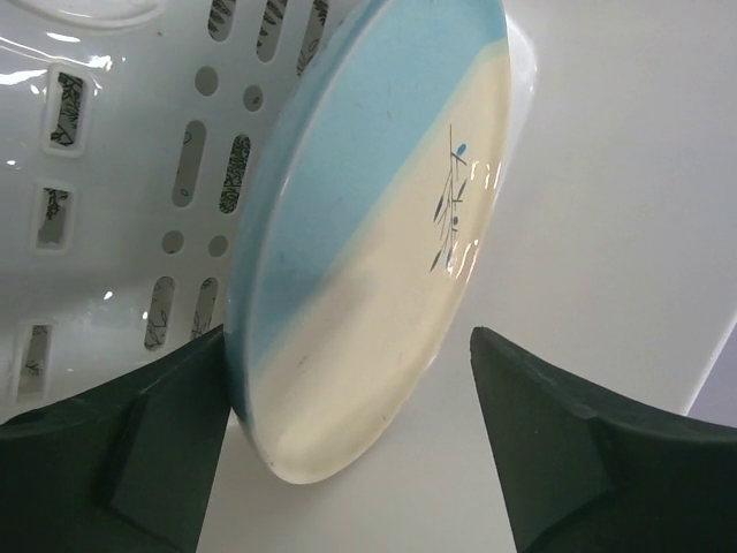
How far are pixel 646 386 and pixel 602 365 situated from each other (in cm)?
2.4

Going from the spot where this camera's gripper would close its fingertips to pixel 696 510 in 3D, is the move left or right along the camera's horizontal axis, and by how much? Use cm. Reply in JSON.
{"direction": "right", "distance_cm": 4.3}

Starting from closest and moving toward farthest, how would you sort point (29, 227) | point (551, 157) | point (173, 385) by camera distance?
point (173, 385) < point (29, 227) < point (551, 157)

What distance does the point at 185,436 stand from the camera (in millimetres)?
105

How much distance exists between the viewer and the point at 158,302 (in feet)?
0.56

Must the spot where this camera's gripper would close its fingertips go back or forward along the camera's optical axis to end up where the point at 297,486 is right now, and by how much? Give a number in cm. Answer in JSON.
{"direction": "forward", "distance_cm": 5.2}

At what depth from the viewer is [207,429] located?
12.0cm

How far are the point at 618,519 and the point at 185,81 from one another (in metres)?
0.16

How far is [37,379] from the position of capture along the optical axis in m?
0.15

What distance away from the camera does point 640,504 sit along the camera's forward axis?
0.06 m

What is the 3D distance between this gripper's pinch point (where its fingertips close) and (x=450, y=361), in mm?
188

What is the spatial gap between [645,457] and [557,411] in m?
0.03

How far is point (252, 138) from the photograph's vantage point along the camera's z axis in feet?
0.56

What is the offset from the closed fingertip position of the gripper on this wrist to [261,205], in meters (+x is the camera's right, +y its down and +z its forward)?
(-0.020, -0.035, -0.049)

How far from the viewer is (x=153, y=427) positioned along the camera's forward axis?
8.9cm

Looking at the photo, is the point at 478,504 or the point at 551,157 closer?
the point at 478,504

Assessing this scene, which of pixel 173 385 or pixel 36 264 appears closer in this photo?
pixel 173 385

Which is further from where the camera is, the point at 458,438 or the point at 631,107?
the point at 458,438

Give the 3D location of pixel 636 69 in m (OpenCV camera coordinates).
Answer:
(0.147, -0.112, 0.237)

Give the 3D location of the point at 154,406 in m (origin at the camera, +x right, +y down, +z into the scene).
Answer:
(-0.041, 0.025, 0.089)

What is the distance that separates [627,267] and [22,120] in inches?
10.99

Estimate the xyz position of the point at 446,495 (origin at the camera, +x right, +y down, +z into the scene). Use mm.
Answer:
(45, 112, 234)

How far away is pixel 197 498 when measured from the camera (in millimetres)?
113

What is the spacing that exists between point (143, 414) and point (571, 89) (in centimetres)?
28.1

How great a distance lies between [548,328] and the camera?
281 millimetres

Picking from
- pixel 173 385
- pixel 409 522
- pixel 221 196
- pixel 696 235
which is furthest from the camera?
pixel 696 235
